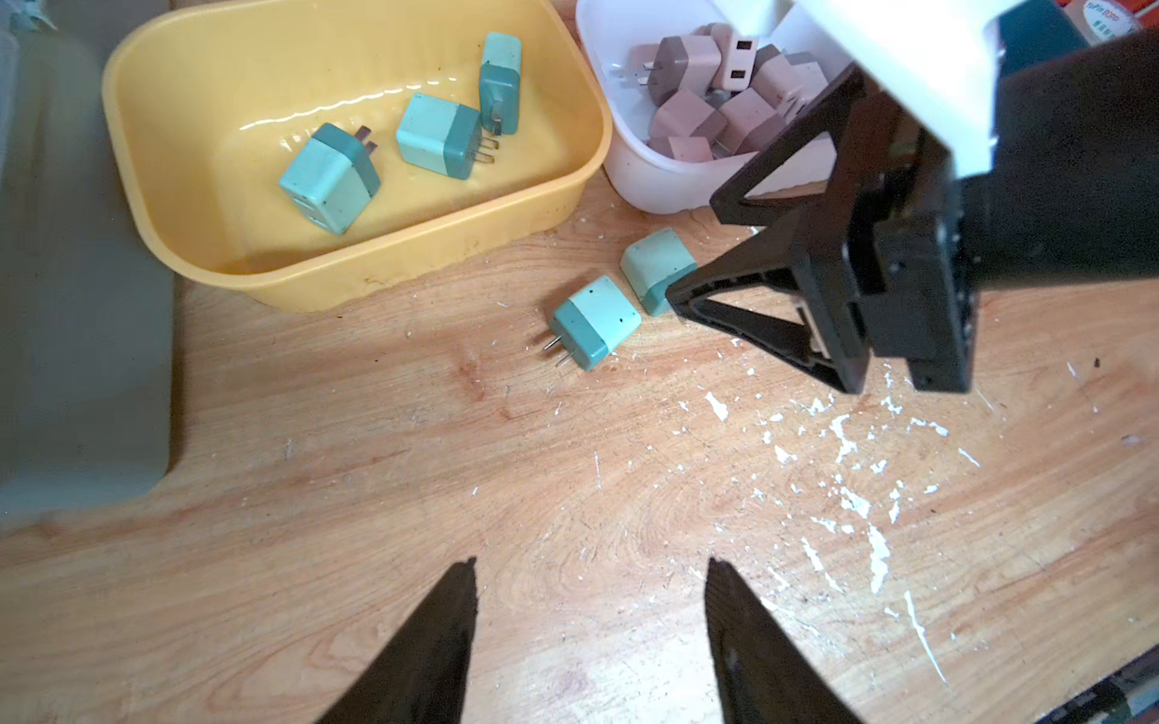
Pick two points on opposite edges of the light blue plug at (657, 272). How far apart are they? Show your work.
Real span ≈ 4.6 cm
Edge pixels: (632, 288), (690, 253)
Span in pixels = √((690 - 632)² + (288 - 253)²) = 68 px
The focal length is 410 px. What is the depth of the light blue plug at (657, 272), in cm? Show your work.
Depth = focal length · real span / span in pixels = 410 · 4.6 / 68 = 27.7 cm
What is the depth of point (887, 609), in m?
0.261
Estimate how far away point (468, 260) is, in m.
0.278
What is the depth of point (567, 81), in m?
0.276
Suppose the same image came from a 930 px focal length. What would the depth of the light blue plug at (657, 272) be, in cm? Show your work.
Depth = focal length · real span / span in pixels = 930 · 4.6 / 68 = 62.9 cm
